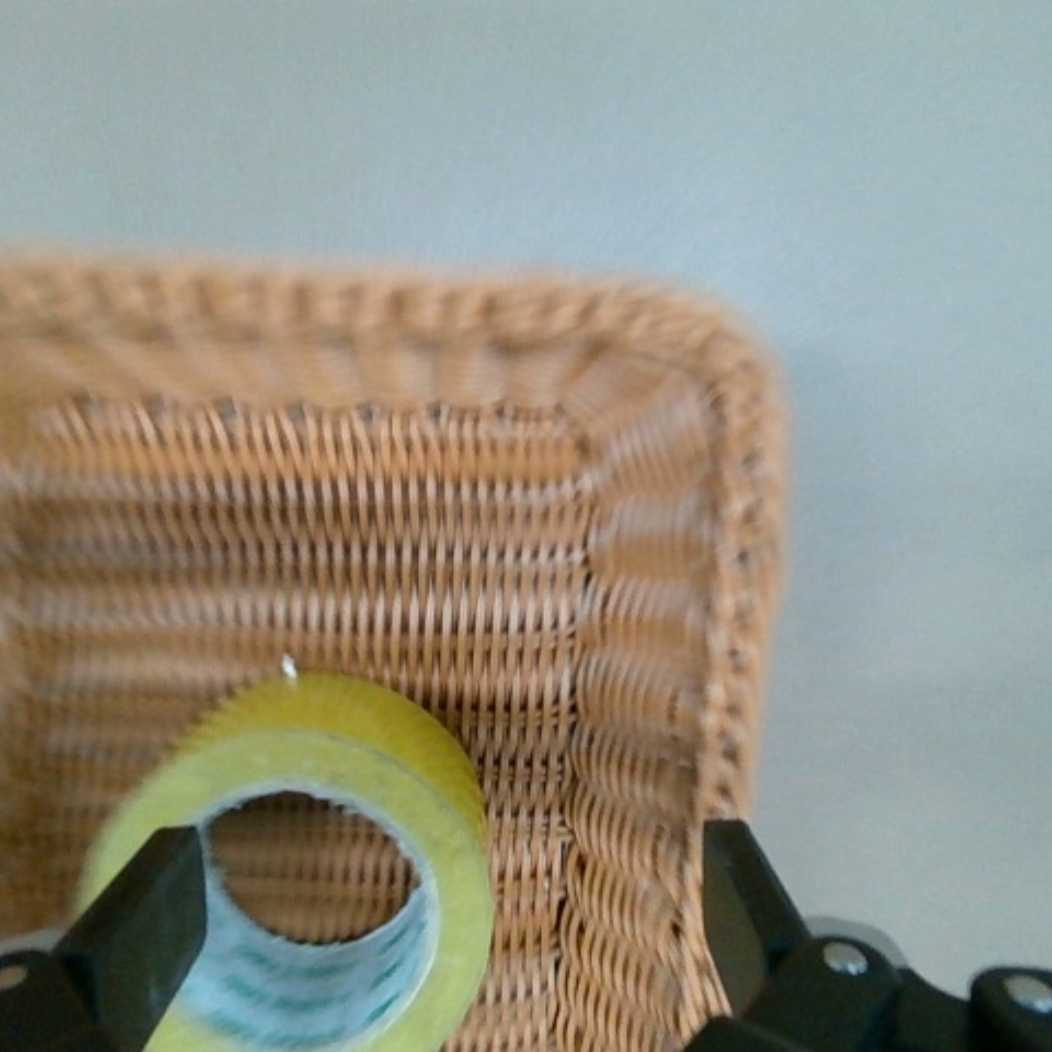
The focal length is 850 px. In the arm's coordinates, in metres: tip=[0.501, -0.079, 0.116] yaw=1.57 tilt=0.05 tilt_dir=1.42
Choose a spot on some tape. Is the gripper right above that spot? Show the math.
Tape: pixel (375, 757)
Spot straight below the gripper: (455, 680)
Offset right in the image ≈ -0.021 m
Offset up in the image ≈ -0.005 m
Image right, in the arm's axes = (cos(yaw), sin(yaw)) = (cos(1.57), sin(1.57)) = (0.001, 1.000)
Image up, in the arm's axes = (-sin(yaw), cos(yaw)) = (-1.000, 0.001)
Move = offset right * image right + offset up * image up = -0.021 * (0.001, 1.000) + (-0.005) * (-1.000, 0.001) = (0.005, -0.021) m
Target = tip + move = (0.501, -0.079) + (0.005, -0.021) = (0.506, -0.100) m
Distance to move = sqrt(0.005^2 + (-0.021)^2) = 0.022 m
Lined up (within 0.02 m)? 0.022 >= 0.02, so no
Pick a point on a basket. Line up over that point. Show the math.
Basket: pixel (735, 461)
Spot straight below the gripper: (455, 680)
Offset right in the image ≈ 0.067 m
Offset up in the image ≈ 0.070 m
Image right, in the arm's axes = (cos(yaw), sin(yaw)) = (cos(1.57), sin(1.57)) = (0.001, 1.000)
Image up, in the arm's axes = (-sin(yaw), cos(yaw)) = (-1.000, 0.001)
Move = offset right * image right + offset up * image up = 0.067 * (0.001, 1.000) + 0.070 * (-1.000, 0.001) = (-0.070, 0.067) m
Target = tip + move = (0.501, -0.079) + (-0.070, 0.067) = (0.431, -0.012) m
Distance to move = sqrt((-0.070)^2 + 0.067^2) = 0.097 m
Lined up before moving (within 0.02 m)? 0.097 >= 0.02, so no
